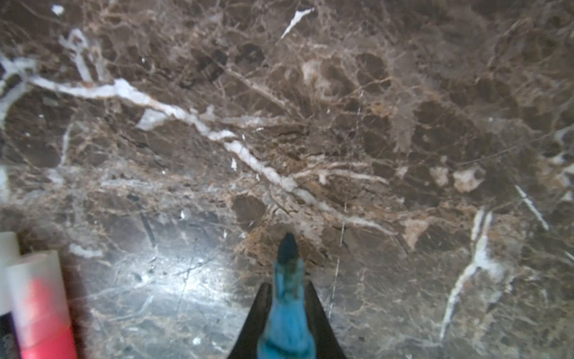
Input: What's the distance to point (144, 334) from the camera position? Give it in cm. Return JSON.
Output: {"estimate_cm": 10}
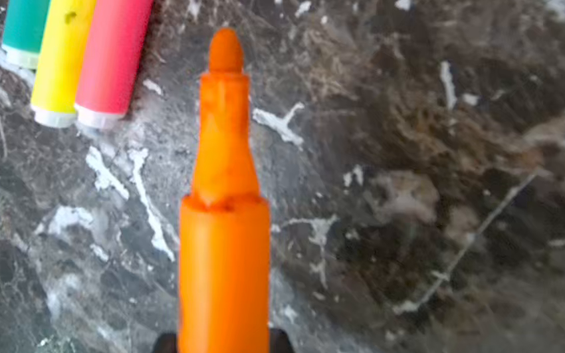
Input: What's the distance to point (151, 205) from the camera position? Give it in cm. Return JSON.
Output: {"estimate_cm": 14}
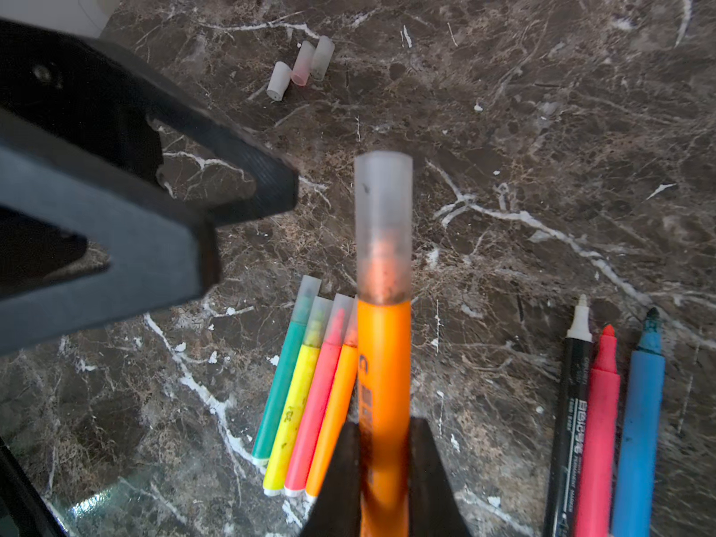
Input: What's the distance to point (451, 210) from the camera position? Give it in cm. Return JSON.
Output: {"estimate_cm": 23}
